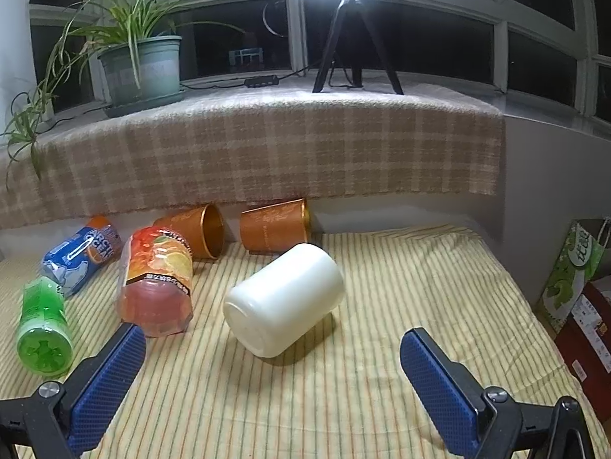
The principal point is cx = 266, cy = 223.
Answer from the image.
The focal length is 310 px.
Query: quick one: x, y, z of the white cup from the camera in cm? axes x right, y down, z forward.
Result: [1.0, 5.1, 24.5]
